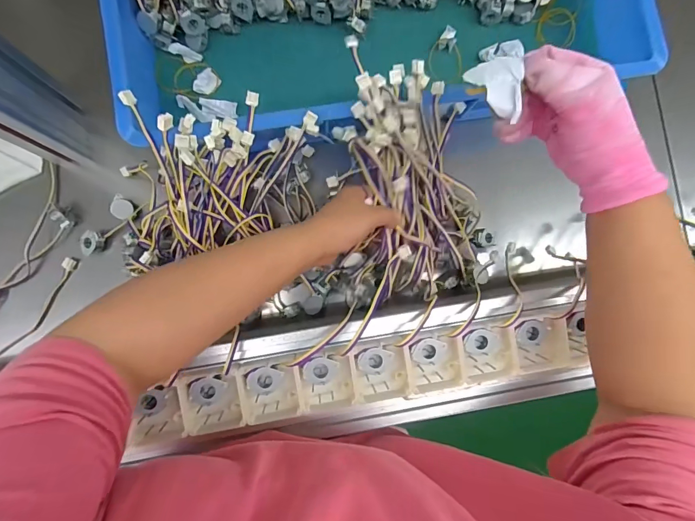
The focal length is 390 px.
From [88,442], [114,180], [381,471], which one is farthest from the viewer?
[114,180]

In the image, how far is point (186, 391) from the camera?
341 mm

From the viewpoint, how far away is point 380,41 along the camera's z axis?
54.6 cm

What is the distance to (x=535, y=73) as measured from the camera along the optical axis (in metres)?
0.293

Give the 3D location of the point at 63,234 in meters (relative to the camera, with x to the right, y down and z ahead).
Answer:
(-0.352, -0.033, 0.481)

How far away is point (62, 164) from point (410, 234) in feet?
1.460

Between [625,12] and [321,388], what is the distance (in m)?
0.554

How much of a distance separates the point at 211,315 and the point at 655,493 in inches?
11.70

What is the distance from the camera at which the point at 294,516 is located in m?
0.227

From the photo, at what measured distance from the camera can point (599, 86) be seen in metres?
0.271

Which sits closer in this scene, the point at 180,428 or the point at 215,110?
the point at 180,428

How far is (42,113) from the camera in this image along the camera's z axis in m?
0.419

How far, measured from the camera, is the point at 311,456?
0.273 meters

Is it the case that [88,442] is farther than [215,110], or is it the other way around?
[215,110]

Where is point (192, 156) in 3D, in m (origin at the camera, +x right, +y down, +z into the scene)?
(-0.151, -0.101, 0.380)

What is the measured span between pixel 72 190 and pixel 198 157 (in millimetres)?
239

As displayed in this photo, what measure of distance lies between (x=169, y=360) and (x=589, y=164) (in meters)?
0.341

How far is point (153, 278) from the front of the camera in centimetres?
28.0

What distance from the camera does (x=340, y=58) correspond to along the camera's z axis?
53.7 cm

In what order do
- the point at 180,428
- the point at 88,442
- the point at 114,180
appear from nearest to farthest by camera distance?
the point at 88,442 → the point at 180,428 → the point at 114,180

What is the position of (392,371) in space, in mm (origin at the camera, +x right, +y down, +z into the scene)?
(42, 104, 362)

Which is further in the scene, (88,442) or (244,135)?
(244,135)

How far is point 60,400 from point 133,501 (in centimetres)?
6.9
